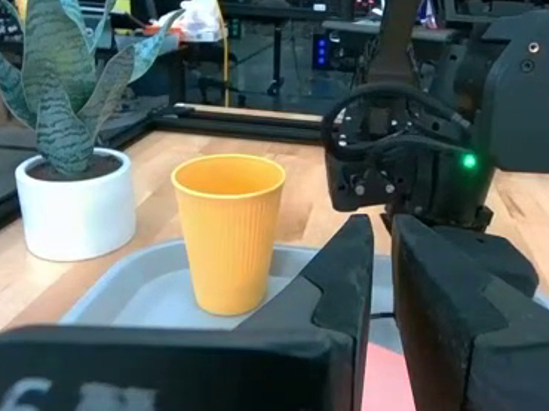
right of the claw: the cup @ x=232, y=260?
No
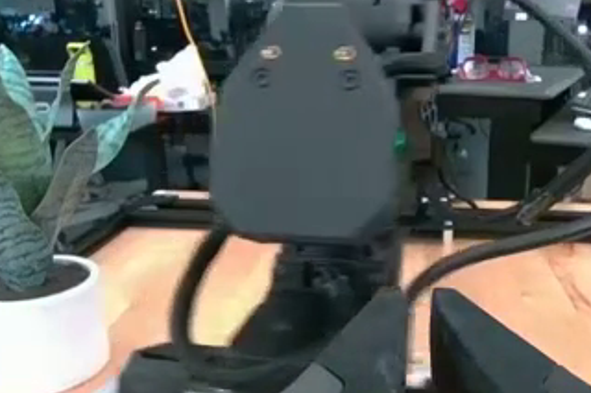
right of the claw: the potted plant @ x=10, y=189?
No
